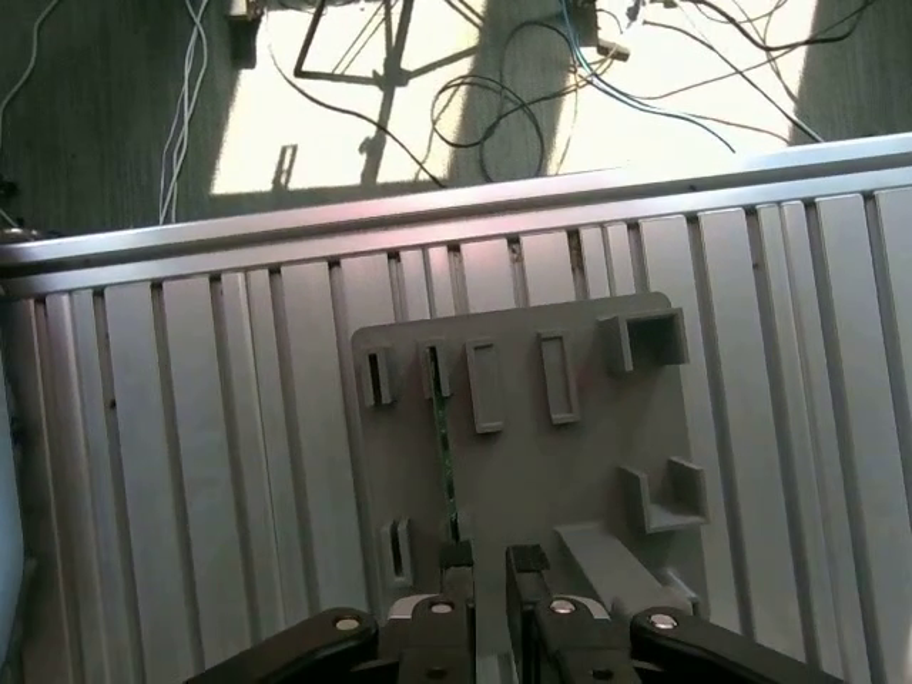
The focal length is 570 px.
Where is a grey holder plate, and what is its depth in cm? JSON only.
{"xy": [570, 472], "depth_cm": 36.0}
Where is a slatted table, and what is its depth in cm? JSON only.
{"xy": [184, 428], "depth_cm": 37.0}
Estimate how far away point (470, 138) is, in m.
1.230
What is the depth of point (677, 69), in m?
1.229
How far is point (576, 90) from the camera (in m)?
1.229
